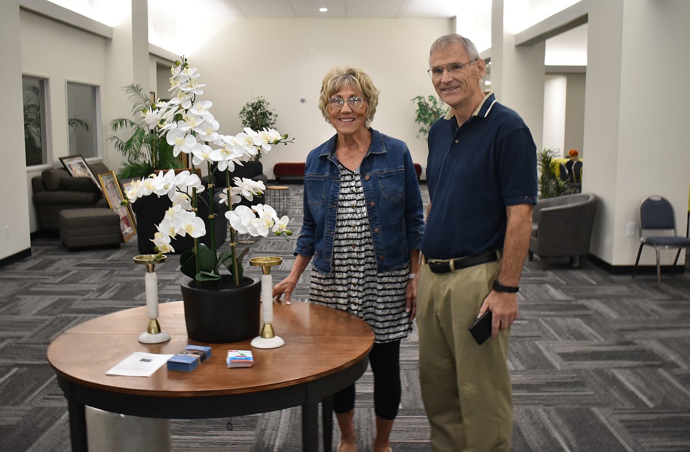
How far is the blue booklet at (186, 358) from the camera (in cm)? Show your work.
Edges: (171, 370), (206, 346)
Physical size ≈ 11.9 cm
Apparent size = sqrt((206 - 171)^2 + (370 - 346)^2) = 42 px
Focal length ≈ 630 px
Distance from the camera = focal length * physical size / apparent size = 630 * 11.9 / 42 = 178.5 cm
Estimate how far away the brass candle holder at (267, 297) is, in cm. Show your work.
Edges: (265, 256), (267, 349)
Physical size ≈ 28.6 cm
Apparent size = sqrt((267 - 265)^2 + (349 - 256)^2) = 93 px
Distance from the camera = focal length * physical size / apparent size = 630 * 28.6 / 93 = 193.7 cm
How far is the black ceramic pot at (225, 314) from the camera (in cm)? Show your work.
Edges: (183, 308), (260, 308)
Physical size ≈ 23.5 cm
Apparent size = 260 - 183 = 77 px
Distance from the camera = focal length * physical size / apparent size = 630 * 23.5 / 77 = 192.3 cm
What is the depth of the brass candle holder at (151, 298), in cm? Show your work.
Edges: (149, 254), (154, 344)
Physical size ≈ 28.3 cm
Apparent size = sqrt((154 - 149)^2 + (344 - 254)^2) = 90 px
Distance from the camera = focal length * physical size / apparent size = 630 * 28.3 / 90 = 198.1 cm
